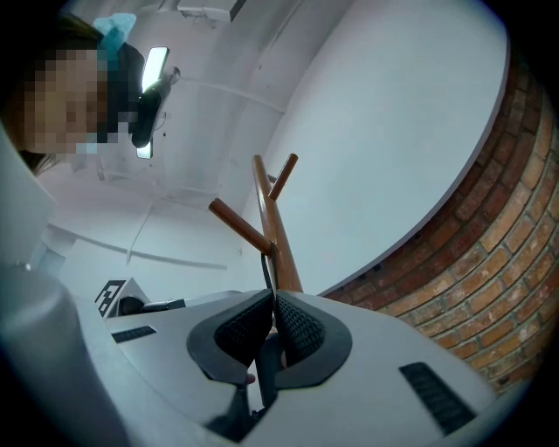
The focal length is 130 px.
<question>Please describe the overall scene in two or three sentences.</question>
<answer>The camera looks past a pair of dark, textured gripper jaws towards a brown wooden post with short pegs projecting from it. A large, smooth white surface and a red-brown brick wall occupy the right side, while a white ceiling with lighting is visible above. At the upper left, part of a person is visible with the face pixelated.</answer>
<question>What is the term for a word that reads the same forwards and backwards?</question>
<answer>A palindrome</answer>
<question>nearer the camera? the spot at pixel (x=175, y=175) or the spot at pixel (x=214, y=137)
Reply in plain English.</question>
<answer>The spot at pixel (x=214, y=137) is closest.</answer>
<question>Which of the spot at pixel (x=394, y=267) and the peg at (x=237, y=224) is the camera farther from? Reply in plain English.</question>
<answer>The spot at pixel (x=394, y=267) lies farther out.</answer>
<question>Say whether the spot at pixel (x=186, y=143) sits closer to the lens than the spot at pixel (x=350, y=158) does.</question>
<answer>no</answer>
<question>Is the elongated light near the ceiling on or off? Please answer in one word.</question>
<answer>On</answer>
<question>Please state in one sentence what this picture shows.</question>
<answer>A fisheye view from a gripper shows its dark jaws near a brown wooden post with pegs, in a room with white surfaces and a brick wall.</answer>
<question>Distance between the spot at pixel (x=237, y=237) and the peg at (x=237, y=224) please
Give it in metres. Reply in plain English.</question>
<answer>That's roughly 2.01 m.</answer>
